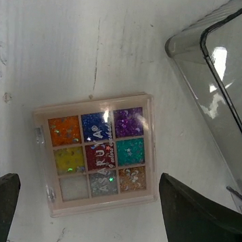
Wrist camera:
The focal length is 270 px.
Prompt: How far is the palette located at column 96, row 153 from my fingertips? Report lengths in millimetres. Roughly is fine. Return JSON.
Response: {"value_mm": 21}

